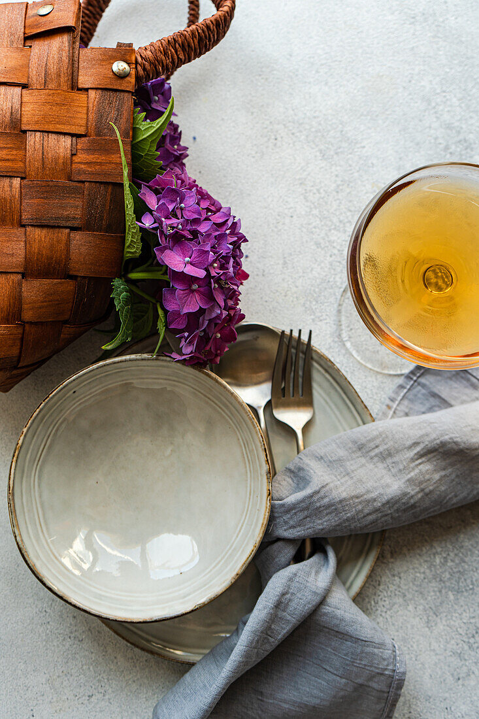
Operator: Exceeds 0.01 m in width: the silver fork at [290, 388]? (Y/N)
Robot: Y
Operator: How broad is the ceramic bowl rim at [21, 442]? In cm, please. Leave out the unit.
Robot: 15.2
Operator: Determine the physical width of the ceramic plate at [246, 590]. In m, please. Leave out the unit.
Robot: 0.198
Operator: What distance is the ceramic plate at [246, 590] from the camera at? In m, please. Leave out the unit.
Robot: 0.449
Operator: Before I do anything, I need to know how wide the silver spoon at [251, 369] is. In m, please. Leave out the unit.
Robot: 0.034
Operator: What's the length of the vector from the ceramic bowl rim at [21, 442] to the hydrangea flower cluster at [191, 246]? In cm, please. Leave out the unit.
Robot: 14.9
